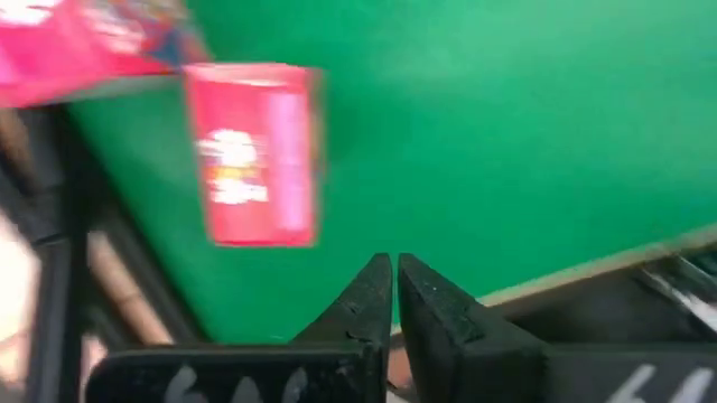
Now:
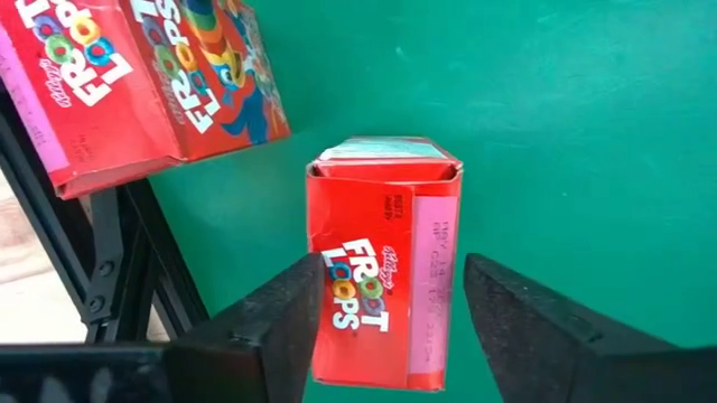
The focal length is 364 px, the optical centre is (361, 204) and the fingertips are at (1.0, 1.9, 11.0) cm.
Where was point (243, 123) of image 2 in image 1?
[170, 52]
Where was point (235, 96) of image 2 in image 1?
[155, 29]
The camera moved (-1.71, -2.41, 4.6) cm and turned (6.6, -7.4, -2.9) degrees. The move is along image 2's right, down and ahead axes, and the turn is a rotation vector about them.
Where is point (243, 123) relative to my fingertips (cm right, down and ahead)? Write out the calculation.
Same point in image 1: (170, 52)
Lens distortion: small, but the shift is too small to rely on once the turn is undone
Depth ≈ 15.0 cm
Right of the camera = (x − centre x) × depth ÷ focal length = (243 − 361) × 15.0 ÷ 364 = -4.9 cm
Down from the camera = (y − centre y) × depth ÷ focal length = (123 − 204) × 15.0 ÷ 364 = -3.3 cm
From the fingertips = (right, down, depth) − fingertips = (-4.9, -3.3, 15.0) − (1.0, 1.9, 11.0) = (-5.9, -5.2, 4.0) cm
Would closing now pinch that exact spot? no
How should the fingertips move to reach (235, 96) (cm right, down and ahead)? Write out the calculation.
Same point in image 1: (155, 29)
Lens distortion: small, but the shift is too small to rely on once the turn is undone
Depth ≈ 14.9 cm
Right of the camera = (x − centre x) × depth ÷ focal length = (235 − 361) × 14.9 ÷ 364 = -5.2 cm
Down from the camera = (y − centre y) × depth ÷ focal length = (96 − 204) × 14.9 ÷ 364 = -4.4 cm
From the fingertips = (right, down, depth) − fingertips = (-5.2, -4.4, 14.9) − (1.0, 1.9, 11.0) = (-6.2, -6.3, 3.9) cm
Would closing now pinch that exact spot? no
